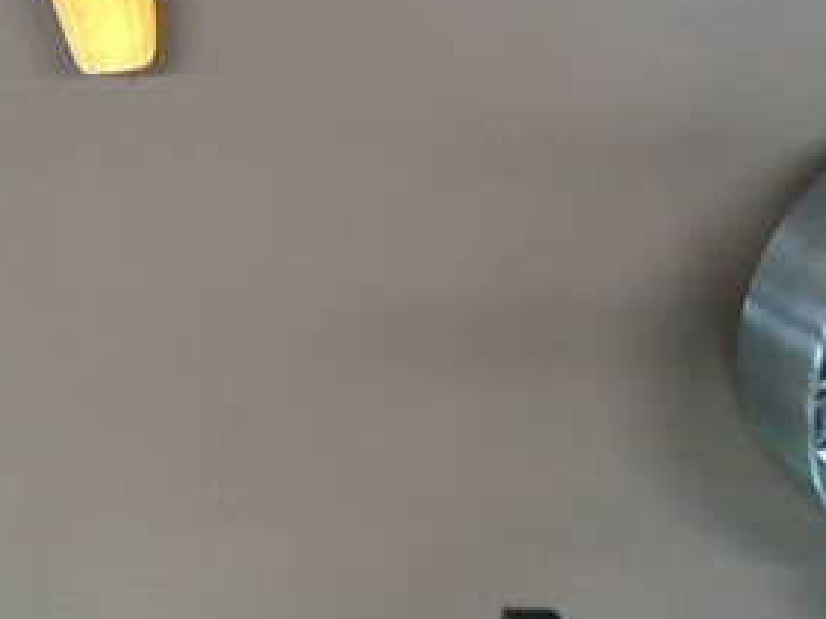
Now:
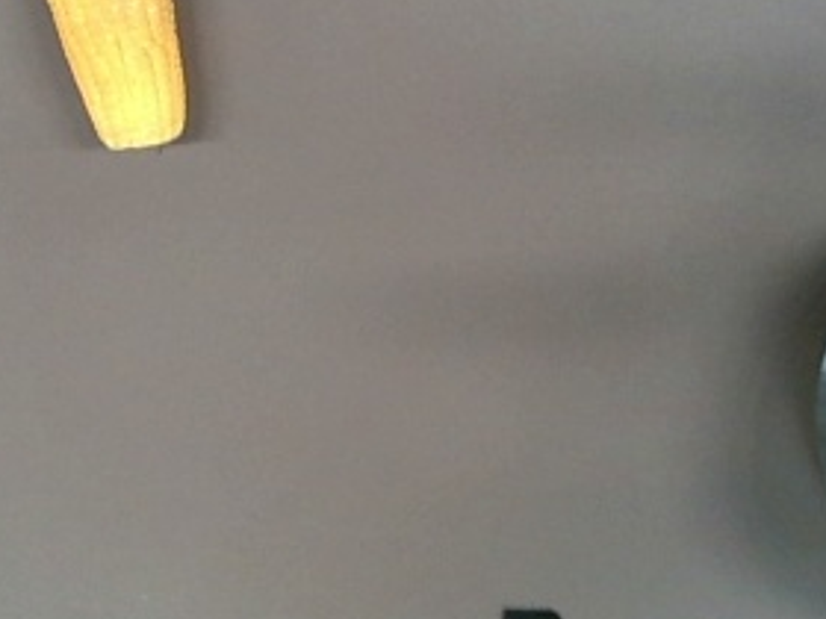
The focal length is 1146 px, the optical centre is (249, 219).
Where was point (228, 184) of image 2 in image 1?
[195, 115]
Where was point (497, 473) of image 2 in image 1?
[441, 400]
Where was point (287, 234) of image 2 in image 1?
[249, 164]
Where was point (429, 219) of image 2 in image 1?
[382, 154]
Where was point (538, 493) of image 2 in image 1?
[479, 421]
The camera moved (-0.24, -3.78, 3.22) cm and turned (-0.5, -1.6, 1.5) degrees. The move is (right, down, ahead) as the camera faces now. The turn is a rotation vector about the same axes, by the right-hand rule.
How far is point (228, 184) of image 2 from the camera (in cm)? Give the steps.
Match in image 1: (195, 115)
Lens distortion: small
Corrected for the turn = (195, 115) rotated by (0.5, 1.6, -1.5) degrees = (224, 106)
Disparity in y = 106 - 184 = -78 px
Pixels from centre = 106 - 219 = -113 px
Depth = (focal length · move down - pixels from centre · move ahead) / disparity = (1146 · (-3.78) - (-113) · 3.22) / (-78) = (-4331.88 - (-363.86)) / (-78) = -3968.02 / (-78) = 50.9 cm
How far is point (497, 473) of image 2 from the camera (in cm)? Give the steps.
Match in image 1: (441, 400)
Lens distortion: small
Corrected for the turn = (441, 400) rotated by (0.5, 1.6, -1.5) degrees = (478, 385)
Disparity in y = 385 - 473 = -88 px
Pixels from centre = 385 - 219 = 166 px
Depth = (focal length · move down - pixels from centre · move ahead) / disparity = (1146 · (-3.78) - 166 · 3.22) / (-88) = (-4331.88 - 534.52) / (-88) = -4866.4 / (-88) = 55.3 cm
